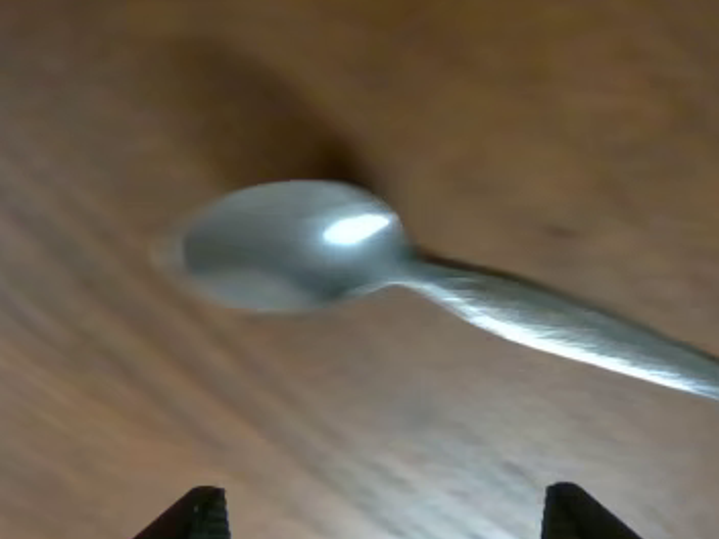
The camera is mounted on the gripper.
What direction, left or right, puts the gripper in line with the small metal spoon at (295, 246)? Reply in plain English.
For the small metal spoon at (295, 246), it's left.

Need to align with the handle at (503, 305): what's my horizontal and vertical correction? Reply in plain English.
Slide 2.4 cm to the right and 0.8 cm up.

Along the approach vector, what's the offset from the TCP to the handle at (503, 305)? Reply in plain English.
Approx. 5.2 cm.

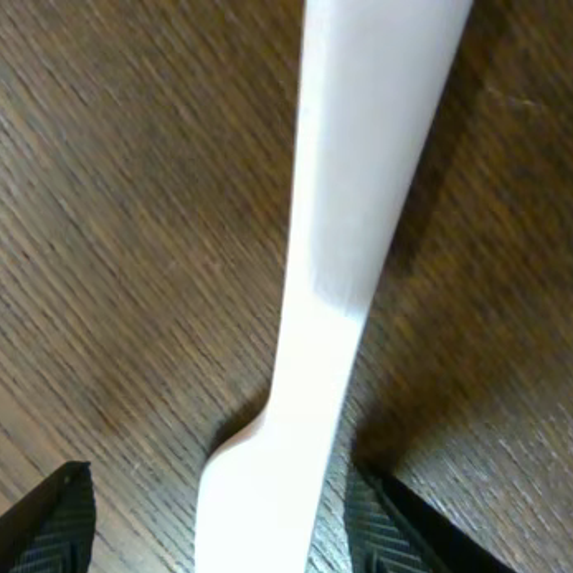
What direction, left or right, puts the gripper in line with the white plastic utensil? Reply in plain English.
For the white plastic utensil, it's right.

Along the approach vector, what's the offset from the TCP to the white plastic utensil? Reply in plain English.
Approx. 0.7 cm.

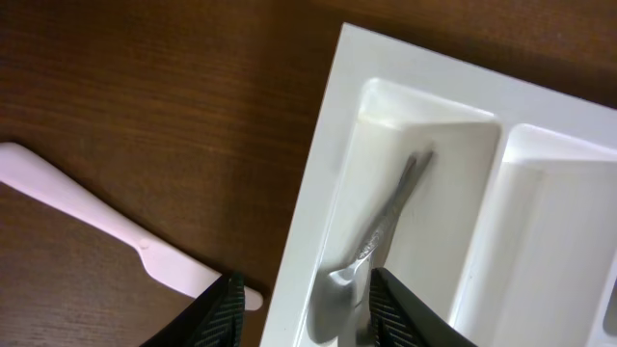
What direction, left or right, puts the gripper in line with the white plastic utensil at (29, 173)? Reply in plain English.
For the white plastic utensil at (29, 173), it's left.

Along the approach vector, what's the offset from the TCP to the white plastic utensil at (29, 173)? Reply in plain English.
Approx. 8.6 cm.

